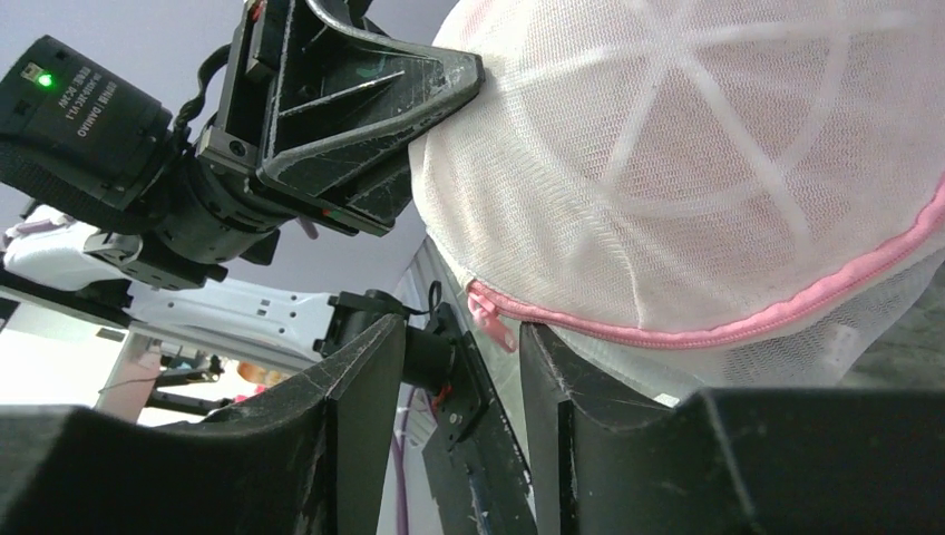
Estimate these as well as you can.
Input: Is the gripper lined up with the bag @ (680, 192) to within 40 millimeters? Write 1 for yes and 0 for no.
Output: 0
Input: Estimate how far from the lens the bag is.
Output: It's 121 millimeters away.
